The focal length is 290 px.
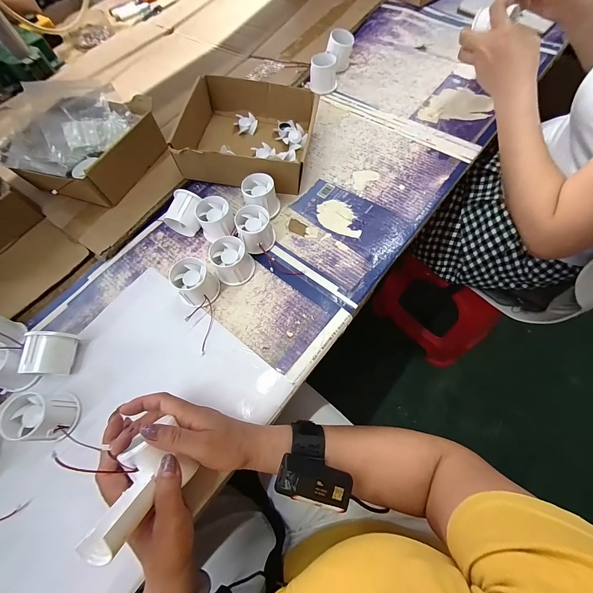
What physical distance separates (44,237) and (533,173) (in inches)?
33.27

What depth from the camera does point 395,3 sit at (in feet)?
2.306

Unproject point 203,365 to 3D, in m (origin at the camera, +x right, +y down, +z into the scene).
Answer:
(-0.123, 0.091, 0.383)

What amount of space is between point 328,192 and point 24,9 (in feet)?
3.923

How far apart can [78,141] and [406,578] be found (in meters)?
0.713

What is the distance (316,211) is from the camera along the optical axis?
480 mm

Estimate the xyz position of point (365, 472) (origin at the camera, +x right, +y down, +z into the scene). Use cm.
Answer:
(7.3, 18.5, 30.2)

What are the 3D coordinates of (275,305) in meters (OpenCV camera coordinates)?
(-0.030, 0.013, 0.413)

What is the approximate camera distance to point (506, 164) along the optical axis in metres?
0.447

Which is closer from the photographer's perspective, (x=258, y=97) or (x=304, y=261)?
(x=304, y=261)

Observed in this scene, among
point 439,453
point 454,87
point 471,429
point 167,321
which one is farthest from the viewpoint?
point 471,429

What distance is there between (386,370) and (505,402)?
401 millimetres

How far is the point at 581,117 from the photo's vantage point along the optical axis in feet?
1.401

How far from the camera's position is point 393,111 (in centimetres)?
57.0

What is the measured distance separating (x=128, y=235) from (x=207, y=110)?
0.906 ft

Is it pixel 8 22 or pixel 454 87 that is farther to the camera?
pixel 8 22

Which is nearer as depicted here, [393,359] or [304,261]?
[304,261]

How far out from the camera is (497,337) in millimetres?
1006

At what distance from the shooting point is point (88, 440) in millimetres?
363

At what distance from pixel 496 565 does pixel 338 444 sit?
0.522 feet

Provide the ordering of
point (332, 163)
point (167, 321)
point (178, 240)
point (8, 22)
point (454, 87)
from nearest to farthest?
1. point (167, 321)
2. point (178, 240)
3. point (332, 163)
4. point (454, 87)
5. point (8, 22)

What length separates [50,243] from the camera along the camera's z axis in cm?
57.0

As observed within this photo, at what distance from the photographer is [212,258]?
0.400m
